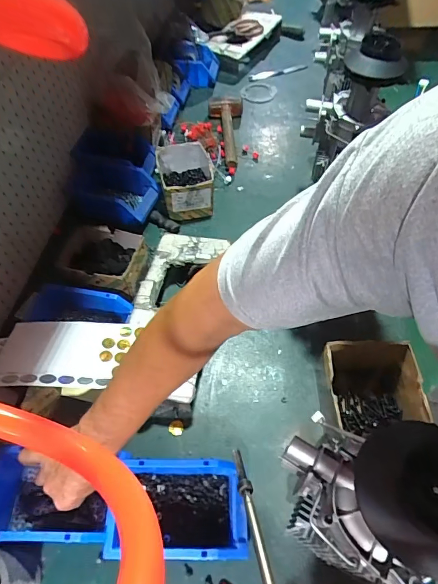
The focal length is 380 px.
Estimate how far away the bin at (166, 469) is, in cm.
52.8
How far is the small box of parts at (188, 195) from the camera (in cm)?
88.6
